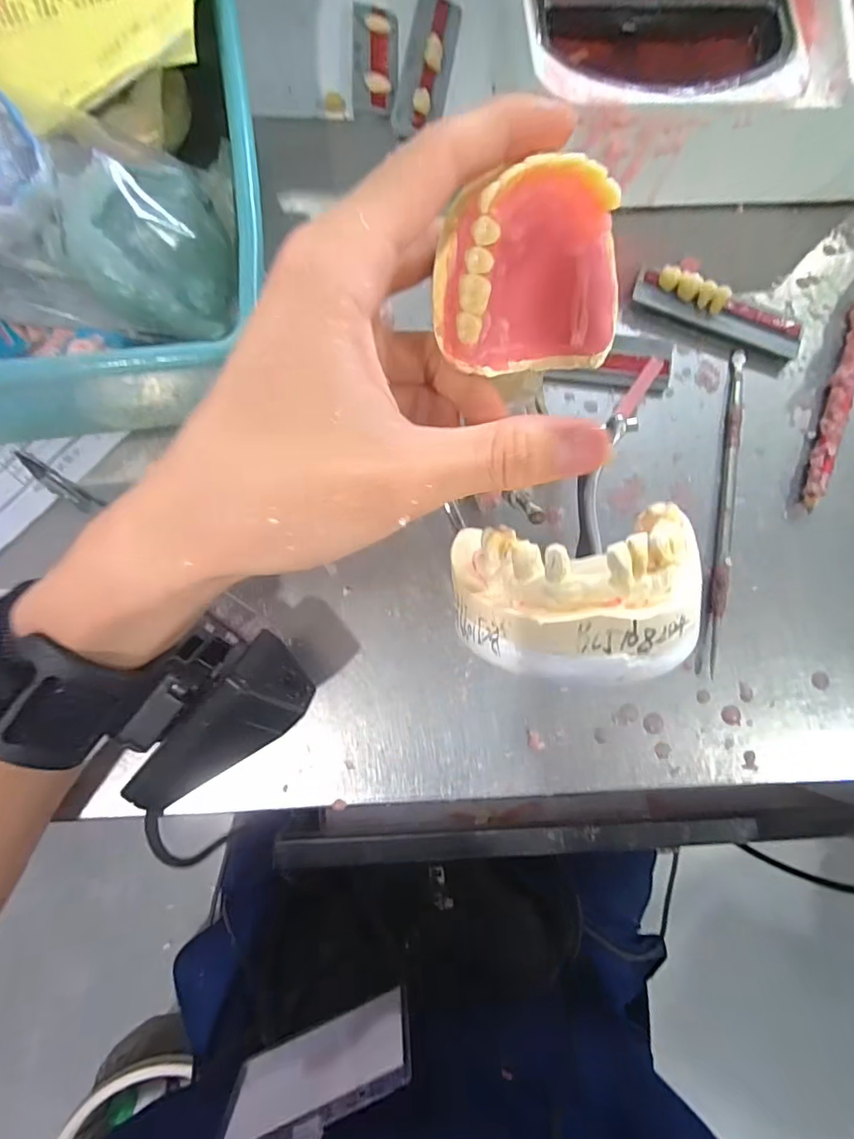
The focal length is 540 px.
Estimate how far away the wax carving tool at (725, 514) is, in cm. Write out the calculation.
Edges: (739, 350), (711, 678)
Actual size across the view ≈ 15.0 cm
Apparent size = √((739 − 711)² + (678 − 350)²) = 329 px
Depth = focal length × actual size ÷ apparent size = 540 × 15.0 ÷ 329 = 24.6 cm
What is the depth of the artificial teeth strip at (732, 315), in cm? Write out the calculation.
Edges: (637, 278), (801, 342)
Actual size across the view ≈ 8.3 cm
Apparent size = √((801 − 637)² + (342 − 278)²) = 176 px
Depth = focal length × actual size ÷ apparent size = 540 × 8.3 ÷ 176 = 25.5 cm
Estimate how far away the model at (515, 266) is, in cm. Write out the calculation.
Edges: (541, 153), (541, 374)
Actual size across the view ≈ 6.8 cm
Apparent size = 374 − 153 = 221 px
Depth = focal length × actual size ÷ apparent size = 540 × 6.8 ÷ 221 = 16.6 cm
